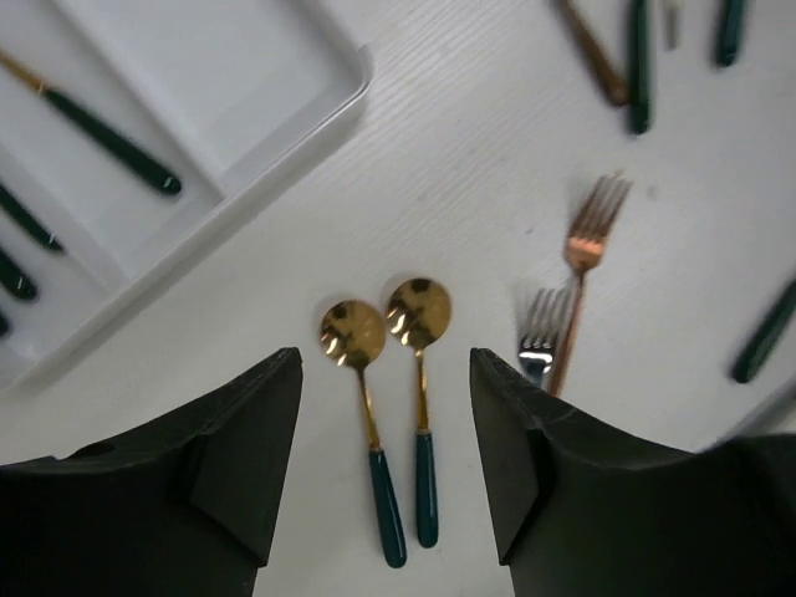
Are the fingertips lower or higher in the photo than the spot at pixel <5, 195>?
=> lower
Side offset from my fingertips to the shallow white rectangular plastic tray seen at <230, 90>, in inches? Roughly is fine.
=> 4 inches to the left
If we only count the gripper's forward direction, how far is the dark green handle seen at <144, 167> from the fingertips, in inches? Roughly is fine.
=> roughly 6 inches
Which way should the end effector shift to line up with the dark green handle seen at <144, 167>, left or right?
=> left
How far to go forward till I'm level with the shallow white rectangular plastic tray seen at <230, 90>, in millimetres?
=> roughly 189 millimetres
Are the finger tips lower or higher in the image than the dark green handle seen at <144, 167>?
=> lower
